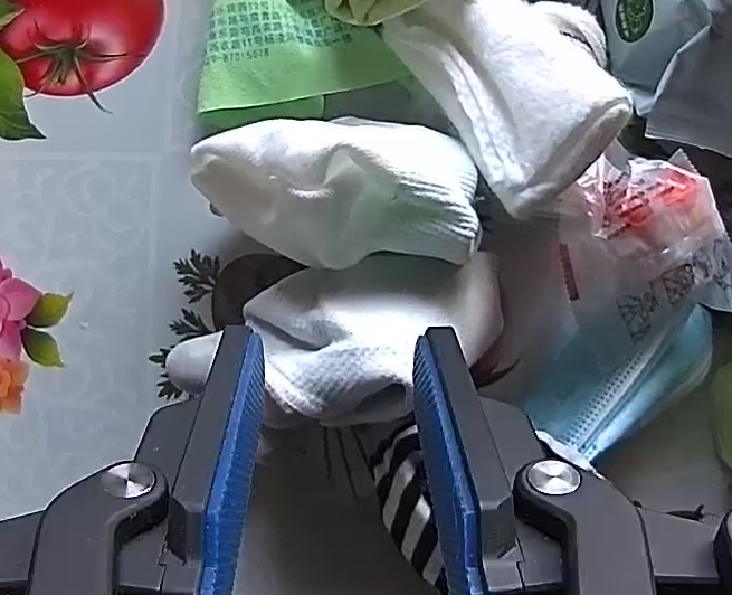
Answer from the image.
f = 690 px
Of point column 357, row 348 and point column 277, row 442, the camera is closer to point column 357, row 348.
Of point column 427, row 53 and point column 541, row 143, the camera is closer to point column 541, row 143.
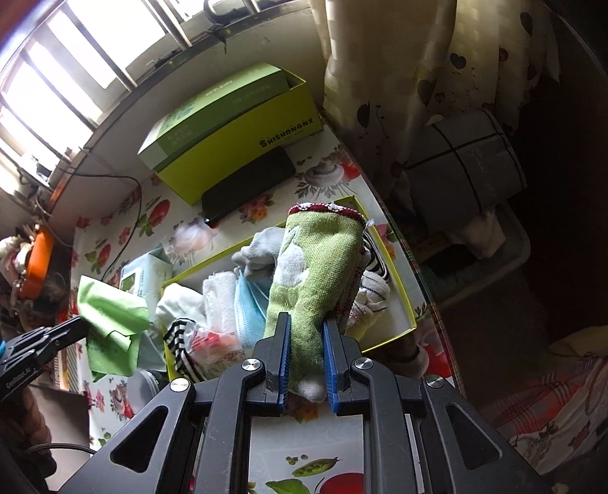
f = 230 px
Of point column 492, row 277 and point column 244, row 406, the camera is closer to point column 244, row 406.
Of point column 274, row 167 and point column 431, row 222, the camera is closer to point column 274, row 167.
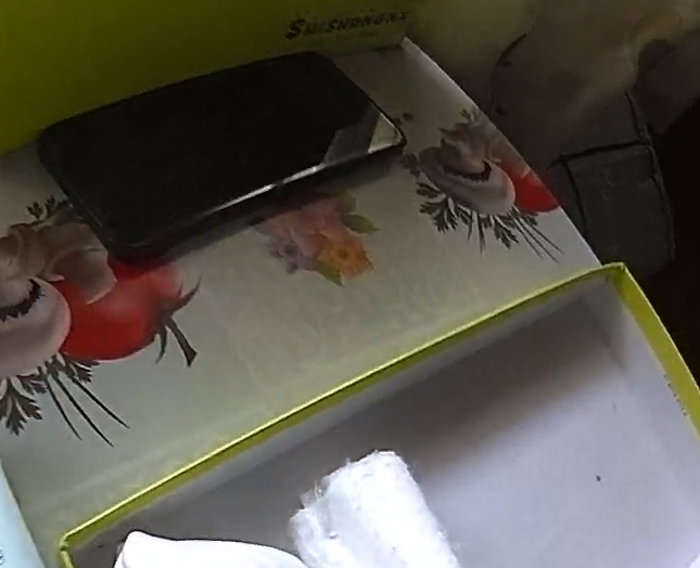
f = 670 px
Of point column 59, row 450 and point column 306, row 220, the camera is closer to point column 59, row 450.
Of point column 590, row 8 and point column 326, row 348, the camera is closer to point column 326, row 348.
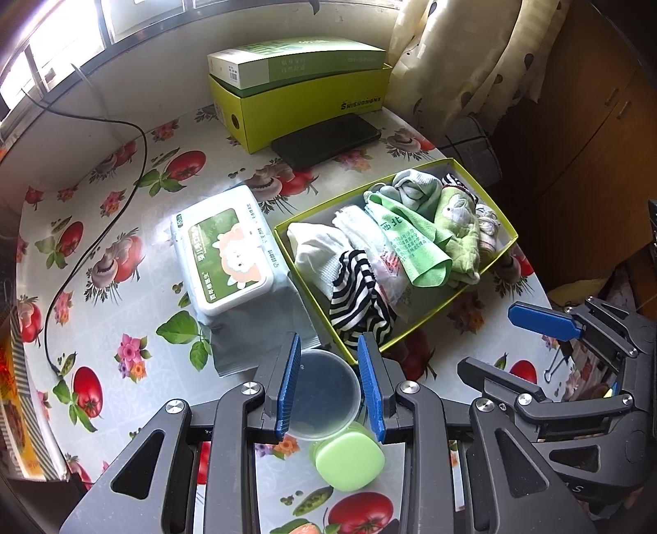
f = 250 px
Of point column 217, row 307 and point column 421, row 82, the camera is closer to point column 217, row 307.
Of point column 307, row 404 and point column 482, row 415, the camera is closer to point column 482, row 415.
